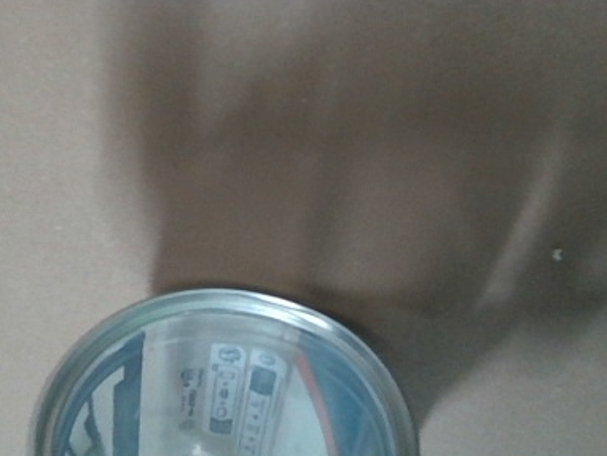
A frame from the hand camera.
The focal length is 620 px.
pixel (254, 302) camera distance (m) = 0.146
pixel (437, 83) compared to pixel (300, 311), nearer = pixel (437, 83)
farther from camera (pixel (362, 133) vs pixel (8, 448)) = pixel (8, 448)
estimated depth of pixel (491, 179) (m) = 0.123
pixel (45, 349) z distance from camera (m) = 0.177
